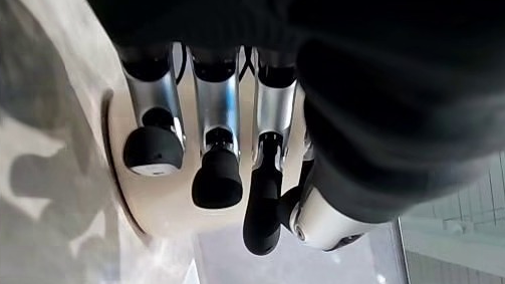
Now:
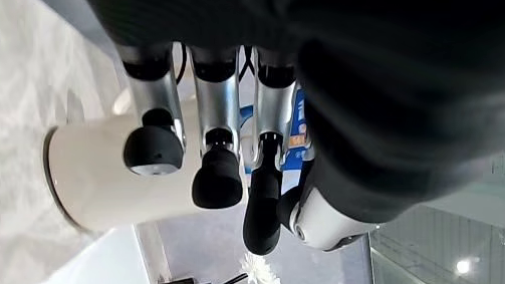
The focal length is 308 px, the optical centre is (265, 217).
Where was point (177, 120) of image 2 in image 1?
on the gripper
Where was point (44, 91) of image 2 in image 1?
hidden
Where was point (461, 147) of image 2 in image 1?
on the gripper
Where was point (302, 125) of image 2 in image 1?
hidden
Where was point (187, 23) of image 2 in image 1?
on the gripper
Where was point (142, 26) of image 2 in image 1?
on the gripper
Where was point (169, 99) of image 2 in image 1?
on the gripper
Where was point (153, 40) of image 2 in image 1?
on the gripper
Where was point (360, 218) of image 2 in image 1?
on the gripper
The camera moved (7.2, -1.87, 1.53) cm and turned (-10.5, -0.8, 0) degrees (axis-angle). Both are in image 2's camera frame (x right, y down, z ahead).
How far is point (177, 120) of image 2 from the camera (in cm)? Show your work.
Match in image 1: it moves with the camera, so can't triangulate
Depth by eye ≈ 13.3 cm
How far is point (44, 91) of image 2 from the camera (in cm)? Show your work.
Match in image 1: hidden, so can't triangulate
Depth by eye ≈ 21.8 cm
